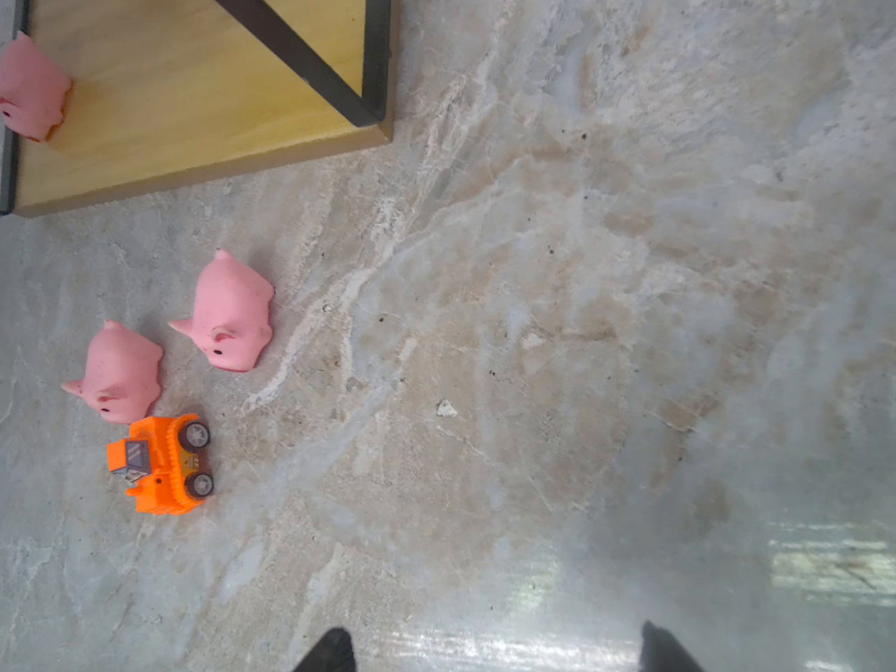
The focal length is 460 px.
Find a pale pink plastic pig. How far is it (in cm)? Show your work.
Location: (28, 89)
Edges: (2, 115), (55, 64)
Apparent size = √((55 − 2)² + (115 − 64)²) = 74 px
Real size ≈ 4.0 cm
Distance from the camera = focal length × real size / apparent size = 460 × 4.0 / 74 = 24.9 cm
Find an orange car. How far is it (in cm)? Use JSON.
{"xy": [152, 457], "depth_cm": 21.3}
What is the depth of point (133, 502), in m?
0.25
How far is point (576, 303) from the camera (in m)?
0.17
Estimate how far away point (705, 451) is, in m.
0.15
